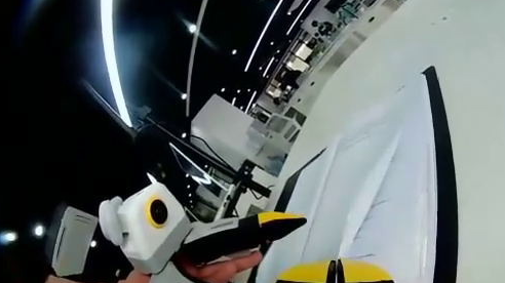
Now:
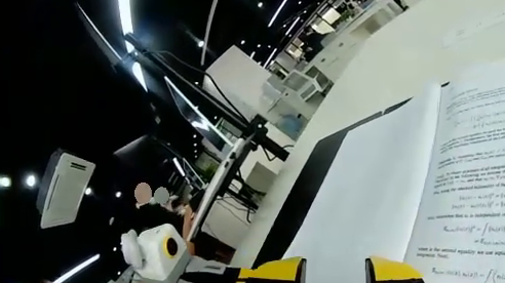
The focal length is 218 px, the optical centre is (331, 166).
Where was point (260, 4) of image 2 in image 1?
[234, 51]
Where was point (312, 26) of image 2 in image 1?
[287, 64]
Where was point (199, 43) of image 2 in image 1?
[182, 95]
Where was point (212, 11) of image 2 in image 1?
[191, 64]
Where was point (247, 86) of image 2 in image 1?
[233, 133]
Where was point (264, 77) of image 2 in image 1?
[247, 122]
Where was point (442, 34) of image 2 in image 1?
[360, 84]
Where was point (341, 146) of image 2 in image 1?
[297, 181]
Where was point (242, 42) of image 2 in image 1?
[222, 90]
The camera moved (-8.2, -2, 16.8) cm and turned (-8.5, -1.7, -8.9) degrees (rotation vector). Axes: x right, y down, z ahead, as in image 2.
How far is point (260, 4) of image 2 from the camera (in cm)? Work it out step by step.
Match in image 1: (234, 51)
Lens distortion: too large to triangulate
Depth ≈ 357.3 cm
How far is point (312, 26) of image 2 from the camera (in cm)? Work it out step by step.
Match in image 1: (287, 64)
Lens distortion: too large to triangulate
Depth ≈ 464.3 cm
